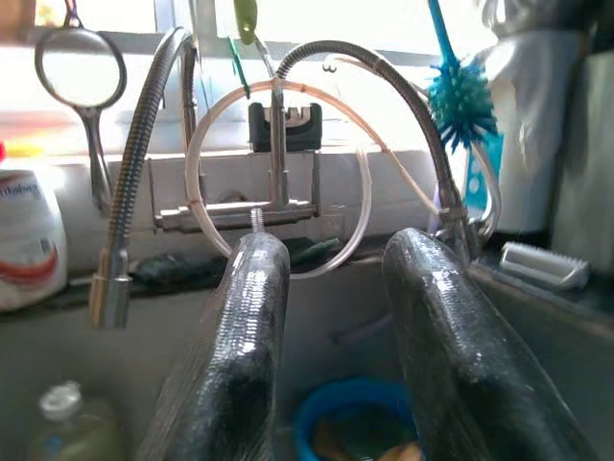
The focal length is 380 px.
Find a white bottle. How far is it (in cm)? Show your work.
Position in the image: (33, 237)
Edges: (33, 173), (33, 302)
Size in the image = 302 - 173 = 129 px
Actual size: about 12.1 cm
Distance = focal length * actual size / size in the image = 380 * 12.1 / 129 = 35.6 cm
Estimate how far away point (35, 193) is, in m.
0.356
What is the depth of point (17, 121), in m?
0.396
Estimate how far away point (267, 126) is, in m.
0.452
